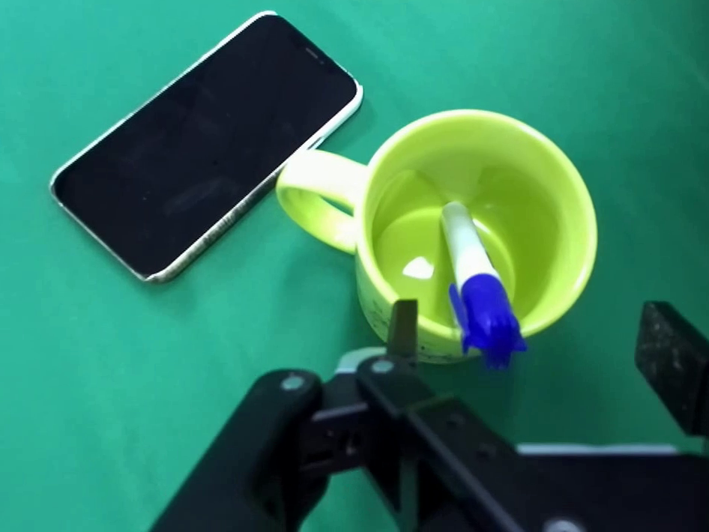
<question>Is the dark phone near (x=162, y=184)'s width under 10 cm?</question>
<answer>yes</answer>
